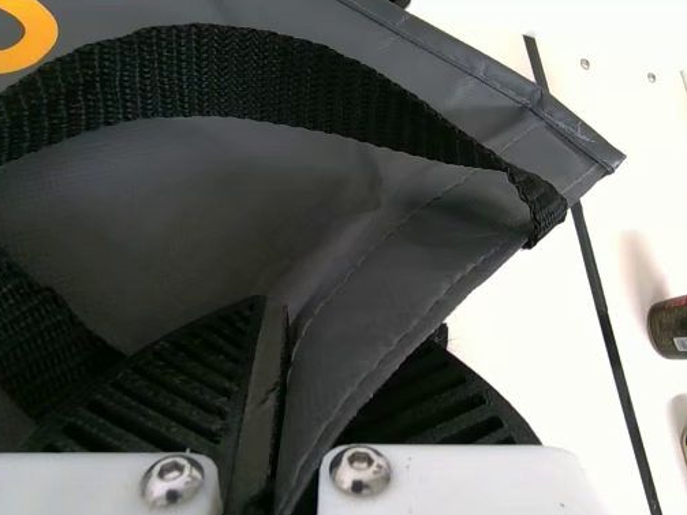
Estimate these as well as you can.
If I drew a straight line from the point at (619, 247) to the point at (526, 43), how long would it be, in inches? Return JSON.
=> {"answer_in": 9.2}
Could you work out the distance between the point at (443, 22) and the point at (578, 396), in inches? Return JSON.
=> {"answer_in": 14.2}
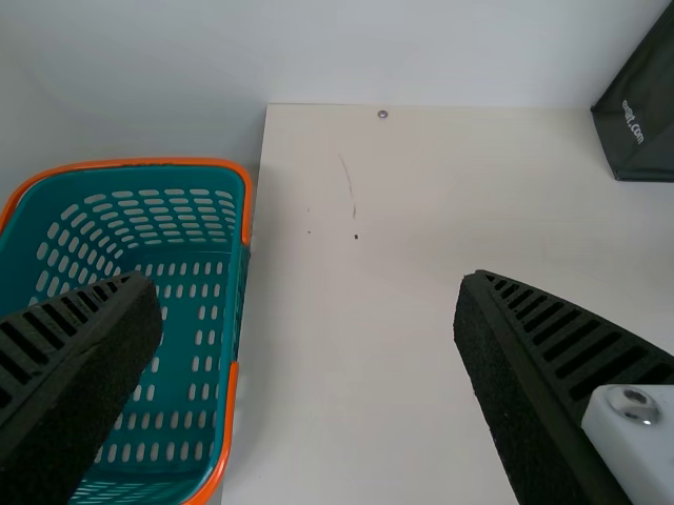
If I drew a straight line from the point at (439, 405) to the point at (255, 485), how long would it be, in inches? Return JSON.
=> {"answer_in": 7.5}
Could you work out the distance between the point at (590, 149) and the point at (515, 36), in inches? Return JSON.
=> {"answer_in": 7.6}
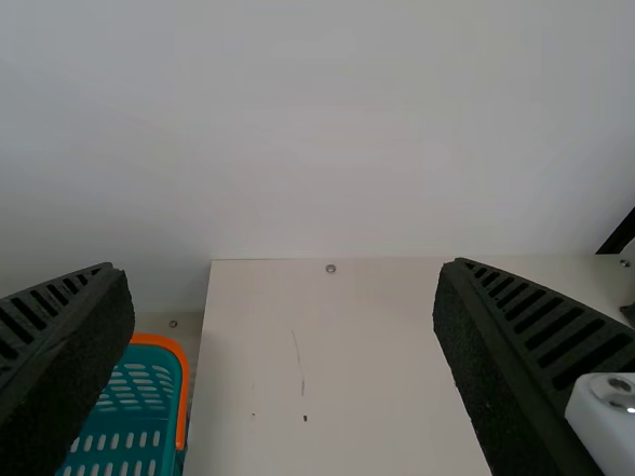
If I drew a straight line from the point at (98, 18) to the point at (364, 9), how long would it be, in inches? Return JSON.
=> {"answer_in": 9.0}
Could you work out the distance between the point at (308, 64) and the point at (152, 68), in inches? Return JSON.
=> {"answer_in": 5.7}
